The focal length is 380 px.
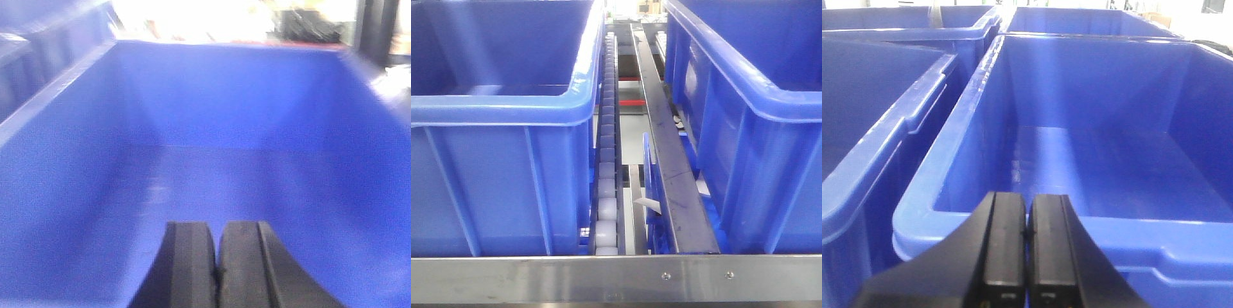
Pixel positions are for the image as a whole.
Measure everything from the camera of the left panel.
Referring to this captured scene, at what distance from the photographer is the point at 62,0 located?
101.6 centimetres

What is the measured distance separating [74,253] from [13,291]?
0.343ft

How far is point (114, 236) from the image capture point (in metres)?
0.431

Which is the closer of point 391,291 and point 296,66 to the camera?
point 391,291

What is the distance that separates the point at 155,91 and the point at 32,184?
0.930 ft

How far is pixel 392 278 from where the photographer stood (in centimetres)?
34.7

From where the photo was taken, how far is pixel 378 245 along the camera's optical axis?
15.09 inches

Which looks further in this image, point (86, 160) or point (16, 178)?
point (86, 160)

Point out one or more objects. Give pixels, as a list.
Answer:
- dark upright post [376, 13]

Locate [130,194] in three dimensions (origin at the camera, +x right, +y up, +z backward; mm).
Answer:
(-95, -52, -497)

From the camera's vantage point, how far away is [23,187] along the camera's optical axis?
0.305 metres

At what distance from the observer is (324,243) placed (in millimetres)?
422

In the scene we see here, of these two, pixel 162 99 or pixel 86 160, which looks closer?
pixel 86 160

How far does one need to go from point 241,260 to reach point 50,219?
29.6cm

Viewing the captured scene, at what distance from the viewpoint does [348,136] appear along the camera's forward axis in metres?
0.483

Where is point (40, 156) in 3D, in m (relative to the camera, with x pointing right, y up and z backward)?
(-0.139, -0.002, -0.332)

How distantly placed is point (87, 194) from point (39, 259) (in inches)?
4.49

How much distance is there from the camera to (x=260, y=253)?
0.315ft
